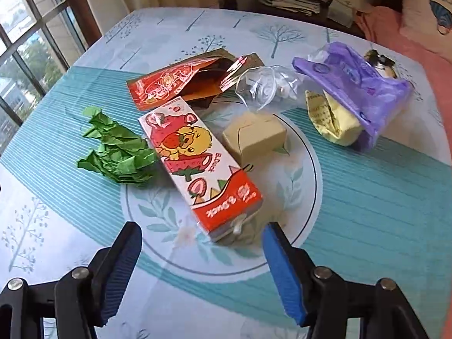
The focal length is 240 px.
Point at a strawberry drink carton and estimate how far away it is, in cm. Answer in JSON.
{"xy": [198, 165], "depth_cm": 18.8}
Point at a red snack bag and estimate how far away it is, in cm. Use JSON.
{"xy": [171, 84], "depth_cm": 25.9}
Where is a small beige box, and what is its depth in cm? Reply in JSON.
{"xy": [256, 134], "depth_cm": 21.4}
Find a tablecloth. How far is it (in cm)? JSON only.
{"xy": [384, 212], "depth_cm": 17.7}
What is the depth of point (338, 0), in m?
0.669
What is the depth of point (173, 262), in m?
0.186
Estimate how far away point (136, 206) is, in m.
0.218
